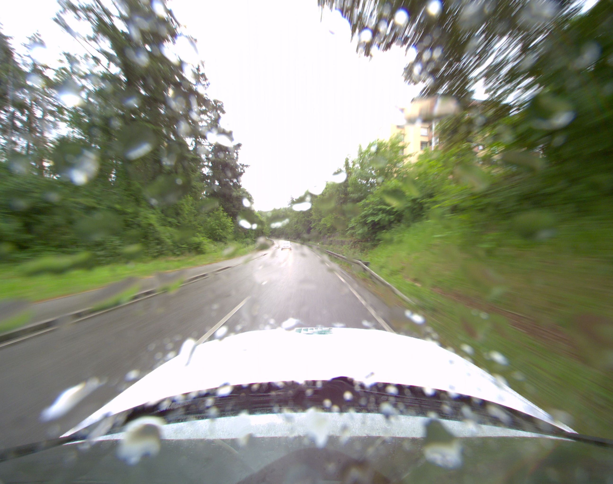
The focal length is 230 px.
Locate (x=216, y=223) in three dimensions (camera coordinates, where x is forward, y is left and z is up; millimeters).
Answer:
(35686, 14617, 2593)

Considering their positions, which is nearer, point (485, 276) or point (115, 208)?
point (485, 276)

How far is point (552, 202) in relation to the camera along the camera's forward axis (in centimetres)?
554

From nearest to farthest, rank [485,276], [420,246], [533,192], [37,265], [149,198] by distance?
[485,276], [533,192], [420,246], [37,265], [149,198]

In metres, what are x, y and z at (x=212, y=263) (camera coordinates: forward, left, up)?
(15.62, 6.72, -1.51)

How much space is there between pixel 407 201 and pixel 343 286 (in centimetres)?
913

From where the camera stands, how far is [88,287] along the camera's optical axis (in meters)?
6.83

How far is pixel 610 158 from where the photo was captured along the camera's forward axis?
193 inches

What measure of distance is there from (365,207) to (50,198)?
1933cm

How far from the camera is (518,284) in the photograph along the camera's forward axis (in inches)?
190

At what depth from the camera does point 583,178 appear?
4795 millimetres

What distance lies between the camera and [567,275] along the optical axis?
423cm

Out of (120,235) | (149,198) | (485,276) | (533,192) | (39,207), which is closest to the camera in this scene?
(485,276)

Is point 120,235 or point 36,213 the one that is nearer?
point 36,213

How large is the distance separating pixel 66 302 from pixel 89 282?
6.14ft

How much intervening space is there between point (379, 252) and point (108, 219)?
18.1 metres

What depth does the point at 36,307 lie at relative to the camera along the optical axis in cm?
516

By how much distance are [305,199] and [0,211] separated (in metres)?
61.1

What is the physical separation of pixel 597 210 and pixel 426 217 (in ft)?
25.0

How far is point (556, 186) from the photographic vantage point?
19.3 ft

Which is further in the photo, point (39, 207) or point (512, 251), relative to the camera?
point (39, 207)

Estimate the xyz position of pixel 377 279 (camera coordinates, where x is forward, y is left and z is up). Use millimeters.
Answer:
(7357, -2130, -1244)

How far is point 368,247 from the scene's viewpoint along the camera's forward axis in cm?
1624
